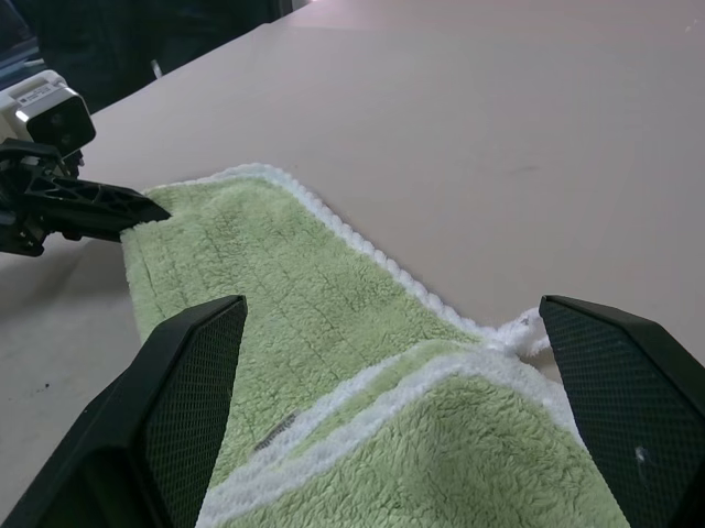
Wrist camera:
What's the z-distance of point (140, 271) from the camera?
24.1 cm
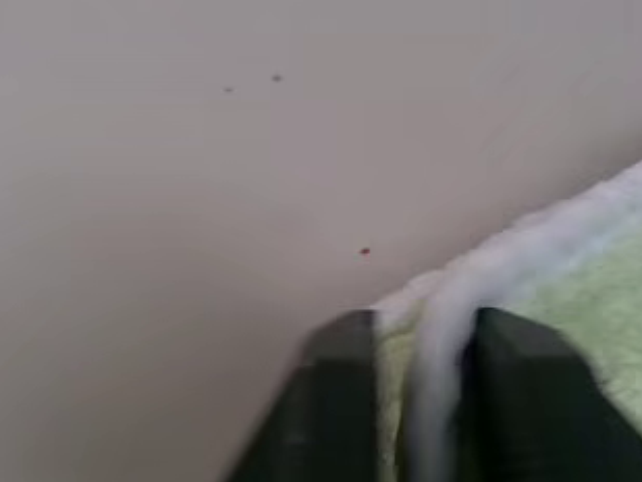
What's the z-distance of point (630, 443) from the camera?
6.8 cm
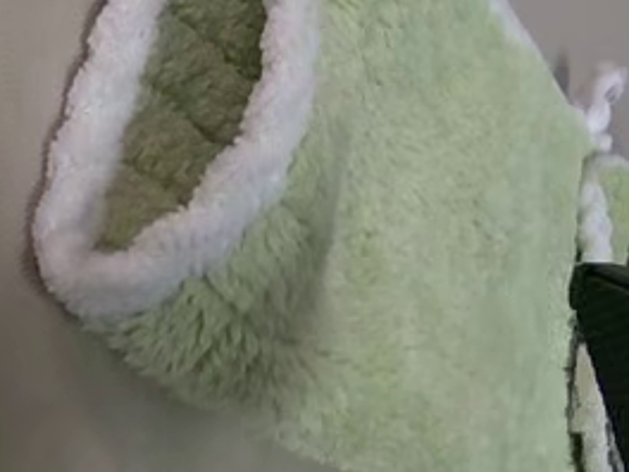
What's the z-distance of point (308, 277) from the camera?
13.6 cm
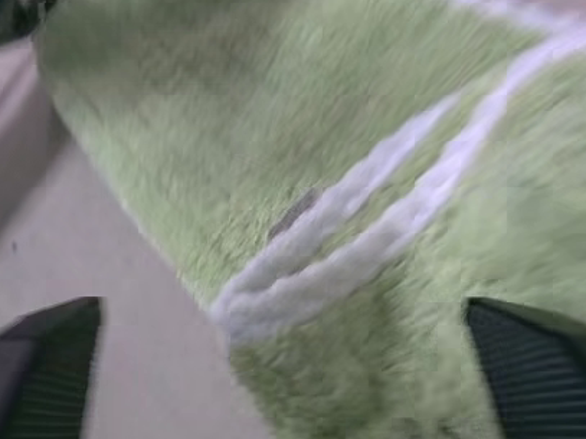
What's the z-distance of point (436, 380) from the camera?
10.1 cm
